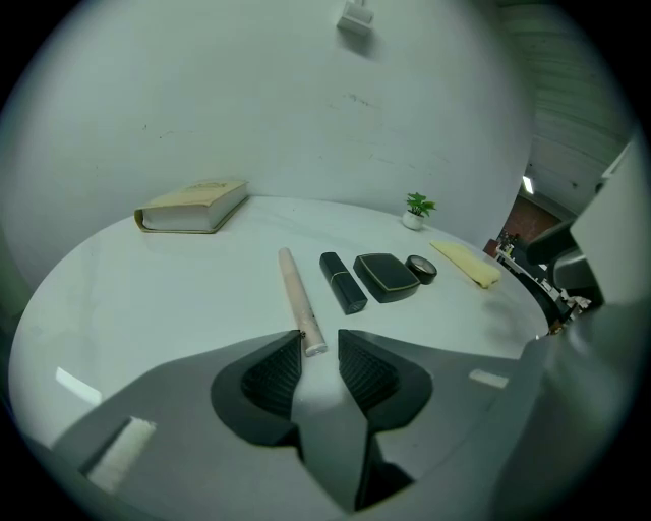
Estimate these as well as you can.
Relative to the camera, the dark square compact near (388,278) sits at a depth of 6.3 in.
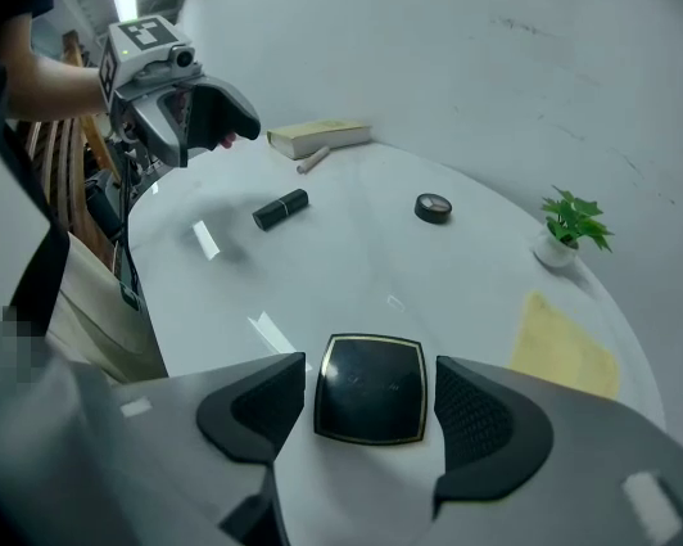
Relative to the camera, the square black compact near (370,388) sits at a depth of 4.3 in.
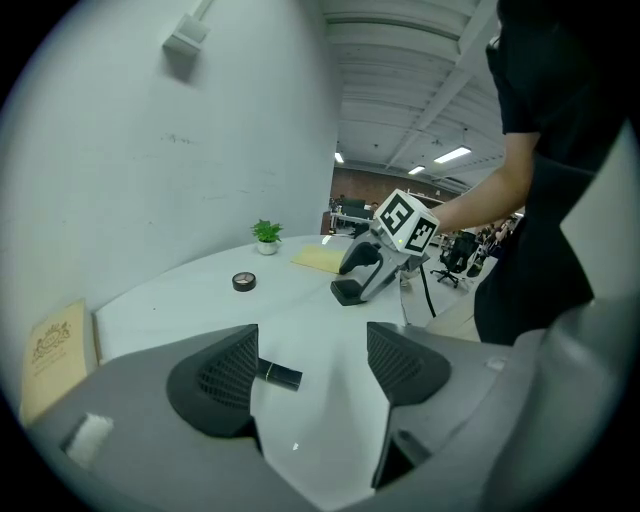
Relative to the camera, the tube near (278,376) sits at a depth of 5.4 in.
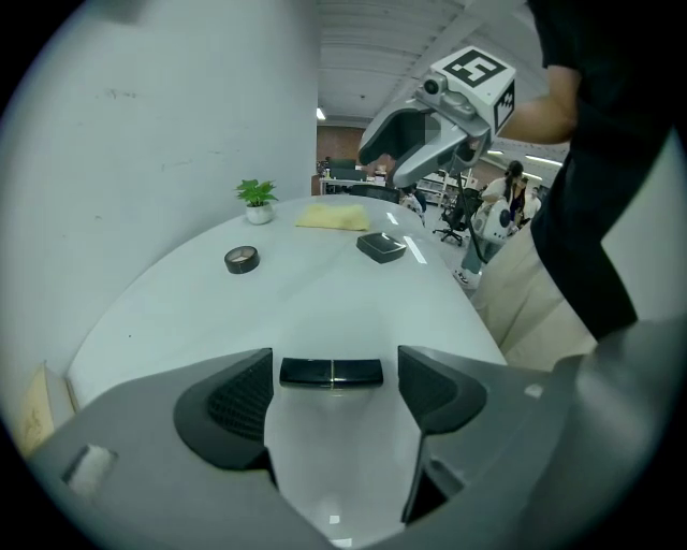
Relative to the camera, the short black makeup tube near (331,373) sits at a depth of 4.0 in.
